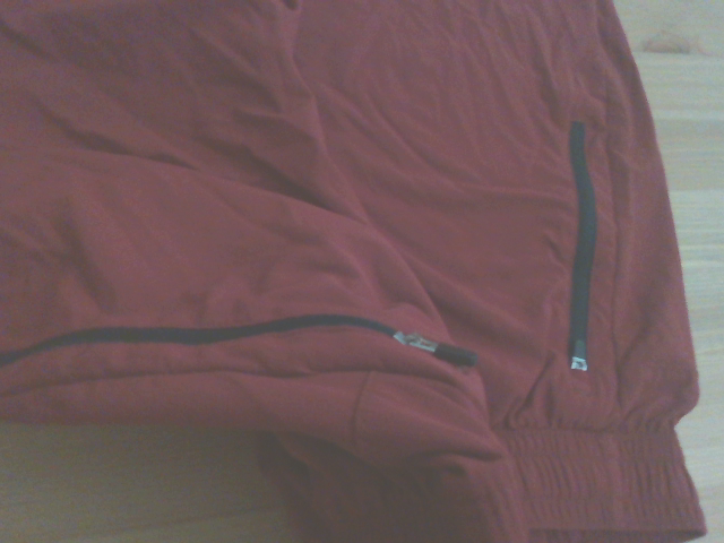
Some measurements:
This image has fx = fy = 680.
[INFO] front-most of the elastic waistband seen at column 600, row 481, the spot at column 278, row 425: spot at column 278, row 425
[INFO] distance from the elastic waistband seen at column 600, row 481 to the spot at column 276, row 431 (inches): 6.0
[INFO] depth to the spot at column 31, row 456 (inches): 10.7
[INFO] the spot at column 82, row 313 depth (from camera) (inches): 10.8
[INFO] the spot at column 154, row 365 distance to camera (inches): 10.2
[INFO] the spot at column 311, row 325-the spot at column 683, row 500 closer to camera: spot at column 311, row 325
[INFO] estimated depth of the spot at column 276, row 431 (inches): 9.7
